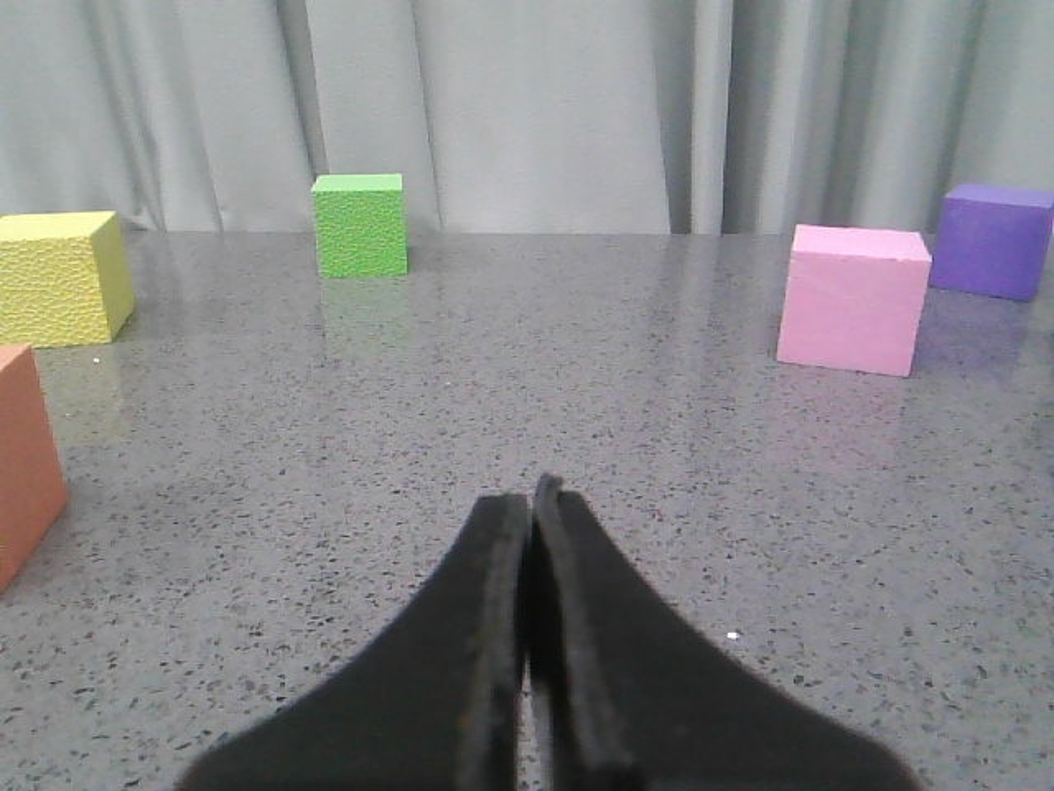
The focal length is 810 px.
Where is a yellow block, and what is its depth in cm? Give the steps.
Location: (68, 295)
Endpoints: (67, 213), (67, 345)
Size in the image = 345 − 213 = 132 px
True size ≈ 7.5 cm
Distance = focal length × true size / size in the image = 810 × 7.5 / 132 = 46.0 cm
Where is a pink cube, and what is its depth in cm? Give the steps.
Location: (853, 297)
Endpoints: (846, 367), (863, 230)
Size in the image = √((863 − 846)² + (367 − 230)²) = 138 px
True size ≈ 7.4 cm
Distance = focal length × true size / size in the image = 810 × 7.4 / 138 = 43.4 cm
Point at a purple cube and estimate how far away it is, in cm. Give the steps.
Location: (993, 231)
Endpoints: (984, 294), (1001, 189)
Size in the image = √((1001 − 984)² + (294 − 189)²) = 106 px
True size ≈ 6.9 cm
Distance = focal length × true size / size in the image = 810 × 6.9 / 106 = 52.7 cm
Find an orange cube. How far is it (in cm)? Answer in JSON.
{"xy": [35, 493], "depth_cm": 27.6}
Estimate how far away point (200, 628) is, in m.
0.237
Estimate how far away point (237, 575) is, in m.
0.259
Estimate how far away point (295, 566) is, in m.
0.264
